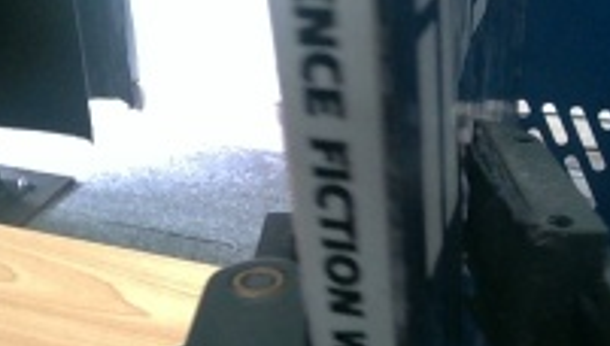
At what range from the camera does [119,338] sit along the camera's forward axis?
0.347 meters

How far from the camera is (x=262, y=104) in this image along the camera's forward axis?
1.878 metres

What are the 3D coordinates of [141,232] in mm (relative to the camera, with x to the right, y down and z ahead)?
(-348, 125, 1463)

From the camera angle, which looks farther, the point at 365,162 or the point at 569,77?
the point at 569,77

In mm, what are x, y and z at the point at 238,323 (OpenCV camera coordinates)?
(-6, 15, 67)

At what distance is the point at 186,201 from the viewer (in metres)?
1.555

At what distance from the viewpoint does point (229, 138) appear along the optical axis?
181.4 centimetres

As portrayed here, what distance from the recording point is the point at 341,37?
0.049 m

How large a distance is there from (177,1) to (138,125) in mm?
364

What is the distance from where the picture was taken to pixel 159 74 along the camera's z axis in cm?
192.7

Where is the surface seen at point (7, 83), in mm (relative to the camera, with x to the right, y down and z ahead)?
(-618, -190, 1427)

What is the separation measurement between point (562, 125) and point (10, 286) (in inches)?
12.05

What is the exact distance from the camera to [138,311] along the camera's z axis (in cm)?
36.3

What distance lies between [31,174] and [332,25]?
67.89 inches

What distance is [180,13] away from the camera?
1806 mm

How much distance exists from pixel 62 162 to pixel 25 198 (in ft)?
0.604

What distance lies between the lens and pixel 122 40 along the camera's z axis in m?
1.847

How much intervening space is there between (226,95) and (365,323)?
1870 millimetres

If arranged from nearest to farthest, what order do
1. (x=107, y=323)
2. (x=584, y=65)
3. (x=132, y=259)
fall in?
(x=584, y=65)
(x=107, y=323)
(x=132, y=259)

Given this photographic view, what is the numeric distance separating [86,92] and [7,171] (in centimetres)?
36.9

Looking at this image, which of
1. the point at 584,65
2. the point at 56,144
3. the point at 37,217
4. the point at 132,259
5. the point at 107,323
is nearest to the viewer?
the point at 584,65

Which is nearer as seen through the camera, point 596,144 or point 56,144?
point 596,144

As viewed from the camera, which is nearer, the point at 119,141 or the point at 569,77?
the point at 569,77
